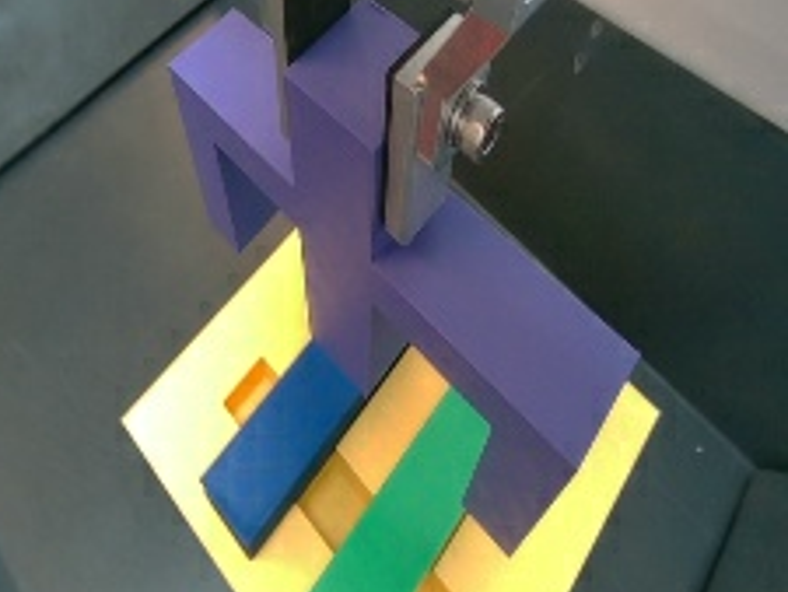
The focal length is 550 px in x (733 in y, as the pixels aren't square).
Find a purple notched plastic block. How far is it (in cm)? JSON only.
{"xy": [548, 373], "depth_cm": 13.5}
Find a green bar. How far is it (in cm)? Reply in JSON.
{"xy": [365, 590], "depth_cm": 26.4}
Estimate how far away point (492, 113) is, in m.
0.12
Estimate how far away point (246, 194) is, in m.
0.22
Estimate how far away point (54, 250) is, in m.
0.42
